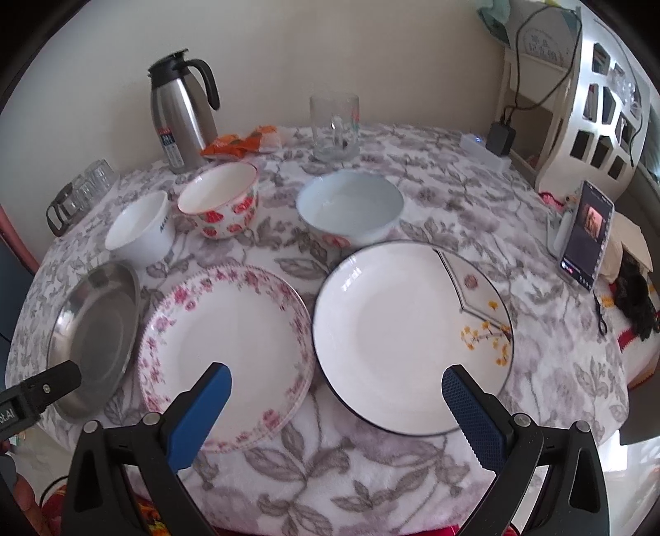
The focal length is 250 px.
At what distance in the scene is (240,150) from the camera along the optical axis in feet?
1.342

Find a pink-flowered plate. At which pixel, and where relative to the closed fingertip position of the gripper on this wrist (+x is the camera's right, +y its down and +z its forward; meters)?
[227, 351], offset (-0.102, 0.020, 0.089)

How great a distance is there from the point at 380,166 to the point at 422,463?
40.6cm

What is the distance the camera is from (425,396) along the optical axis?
191mm

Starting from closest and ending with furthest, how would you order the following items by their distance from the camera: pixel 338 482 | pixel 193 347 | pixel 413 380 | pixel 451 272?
pixel 338 482 → pixel 413 380 → pixel 193 347 → pixel 451 272

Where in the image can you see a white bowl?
[140,227]

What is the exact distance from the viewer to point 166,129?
0.340 metres

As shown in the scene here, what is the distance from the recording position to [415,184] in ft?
1.126

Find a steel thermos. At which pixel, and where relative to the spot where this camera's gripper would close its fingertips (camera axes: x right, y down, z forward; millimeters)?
(181, 111), offset (-297, -382, 202)

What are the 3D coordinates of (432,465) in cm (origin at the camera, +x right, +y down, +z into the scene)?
(8.0, 14.2, 15.8)

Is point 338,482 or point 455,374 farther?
point 338,482

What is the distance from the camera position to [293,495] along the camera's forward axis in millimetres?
150

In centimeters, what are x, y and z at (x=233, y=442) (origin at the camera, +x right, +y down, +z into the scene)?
(-7.9, 11.8, 16.1)

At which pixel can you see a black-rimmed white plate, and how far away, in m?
(412, 334), 0.223 m

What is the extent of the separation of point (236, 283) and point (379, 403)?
0.179 metres

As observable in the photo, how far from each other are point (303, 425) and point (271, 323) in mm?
98

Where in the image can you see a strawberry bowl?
(220, 204)

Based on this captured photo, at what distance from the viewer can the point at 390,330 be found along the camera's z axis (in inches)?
8.94

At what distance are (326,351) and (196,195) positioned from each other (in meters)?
0.284

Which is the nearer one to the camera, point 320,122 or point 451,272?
point 451,272

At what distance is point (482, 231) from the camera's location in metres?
0.292

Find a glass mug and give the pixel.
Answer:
(333, 126)

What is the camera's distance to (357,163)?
0.388m
